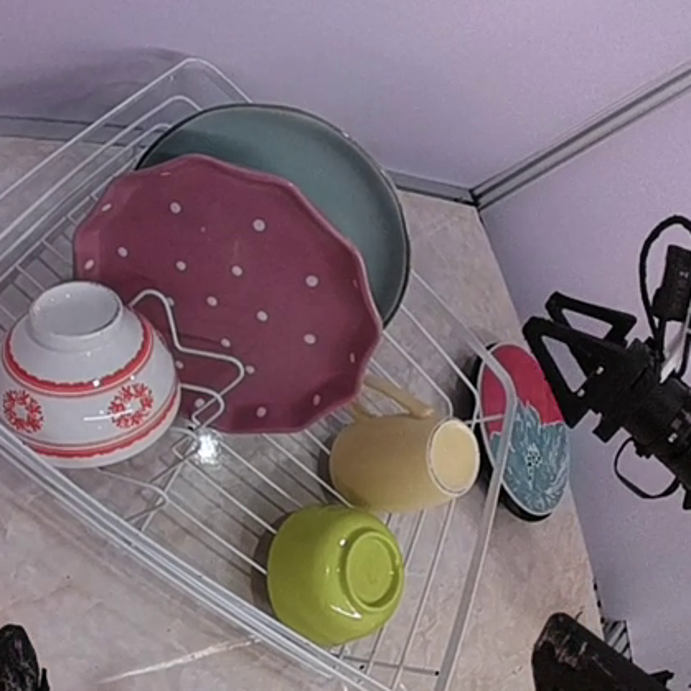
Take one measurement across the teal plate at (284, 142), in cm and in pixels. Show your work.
Physical size ≈ 15.7 cm
Edge pixels: (189, 117), (408, 256)
Apparent size = √((408 − 189)² + (256 − 117)²) = 259 px
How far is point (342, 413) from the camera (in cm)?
52.5
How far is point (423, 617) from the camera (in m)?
0.508
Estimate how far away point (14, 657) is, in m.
0.086
